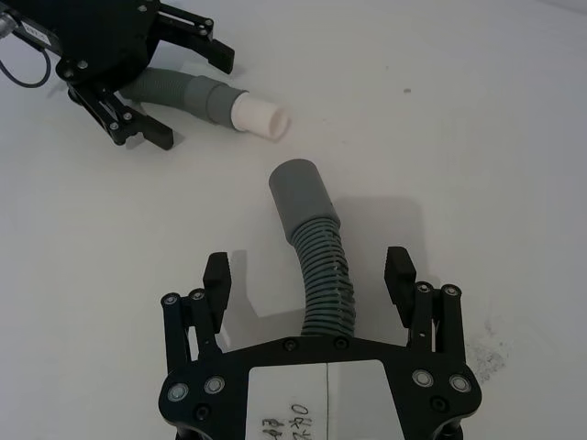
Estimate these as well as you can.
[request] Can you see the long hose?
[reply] yes
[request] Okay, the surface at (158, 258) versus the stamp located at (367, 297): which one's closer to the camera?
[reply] no stamp visible
